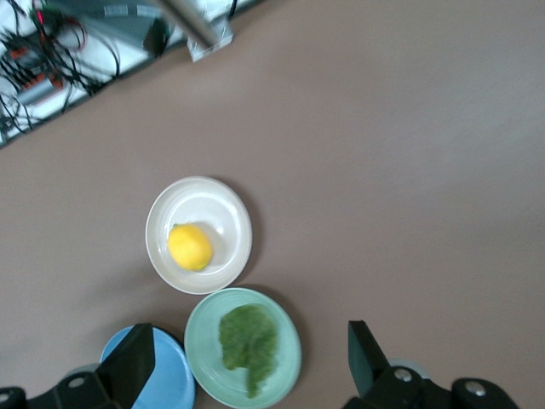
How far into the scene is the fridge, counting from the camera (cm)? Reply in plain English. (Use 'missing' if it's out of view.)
missing
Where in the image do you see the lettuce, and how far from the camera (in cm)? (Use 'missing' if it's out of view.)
(245,337), 54.0 centimetres
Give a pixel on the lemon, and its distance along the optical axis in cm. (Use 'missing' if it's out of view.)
(189,246), 52.3 centimetres
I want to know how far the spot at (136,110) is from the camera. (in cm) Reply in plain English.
Somewhere near 60.7 centimetres.
